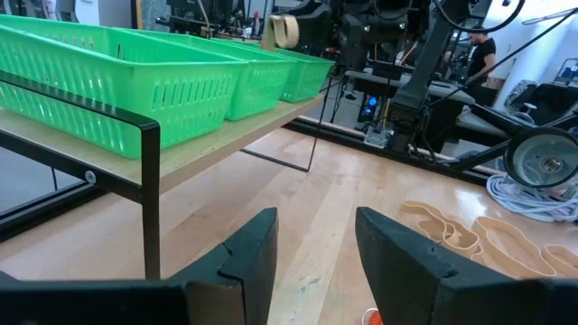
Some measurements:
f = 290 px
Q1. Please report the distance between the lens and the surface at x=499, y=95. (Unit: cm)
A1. 370.6

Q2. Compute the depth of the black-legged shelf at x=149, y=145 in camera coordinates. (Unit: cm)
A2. 14.1

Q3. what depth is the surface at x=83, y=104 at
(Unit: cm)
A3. 15.0

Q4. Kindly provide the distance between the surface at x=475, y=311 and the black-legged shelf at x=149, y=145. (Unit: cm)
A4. 14.0

